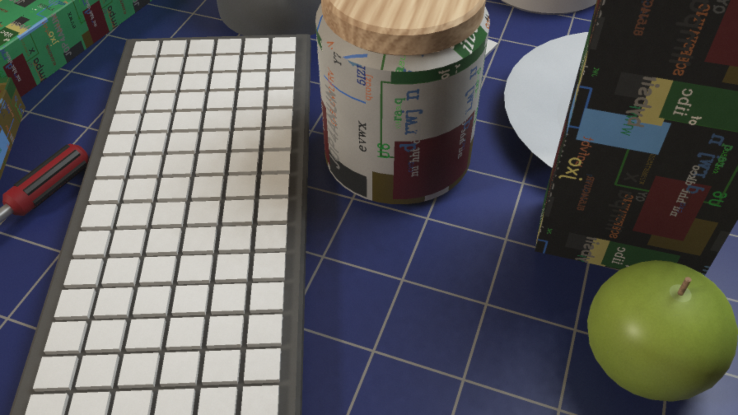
[request] What depth does the camera see the screwdriver at pixel (44, 181) at? Tell me briefly.
[reply] Close to 411 mm.
[request] What depth does the camera see the point at (694, 146) at? Tell me briefly.
[reply] Close to 313 mm.
[request] What depth does the camera see the point at (694, 211) at? Tell me briefly.
[reply] Close to 340 mm.
[request] What depth does the camera see the point at (647, 370) at? Tell me briefly.
[reply] Close to 303 mm.
[request] What depth does the camera see the point at (7, 107) at? Tell me briefly.
[reply] Close to 449 mm.
[request] What depth does the camera see the point at (230, 5) at? Tell me briefly.
[reply] Close to 516 mm.
[request] Straight-line distance, the point at (230, 5) to the screwdriver at pixel (44, 181)? Answer in a sentence.
[reply] That's roughly 189 mm.
[request] Compare the depth of the point at (719, 324) and the point at (311, 72); which is closer to the camera? Answer in a sentence.
[reply] The closer one is the point at (719, 324).
